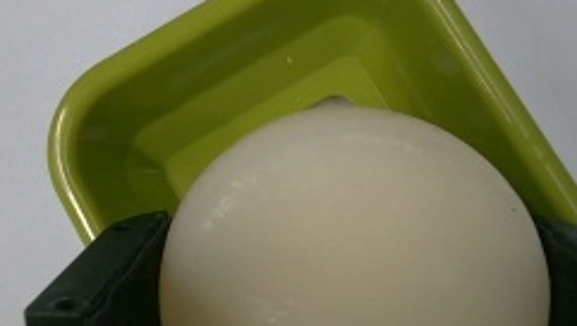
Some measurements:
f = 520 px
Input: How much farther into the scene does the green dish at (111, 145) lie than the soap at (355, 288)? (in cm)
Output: 4.8 centimeters
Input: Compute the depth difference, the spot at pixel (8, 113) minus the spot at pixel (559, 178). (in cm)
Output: 5.1 centimeters
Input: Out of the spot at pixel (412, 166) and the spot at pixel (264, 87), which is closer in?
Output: the spot at pixel (412, 166)
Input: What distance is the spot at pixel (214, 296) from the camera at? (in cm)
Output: 7.3 centimeters
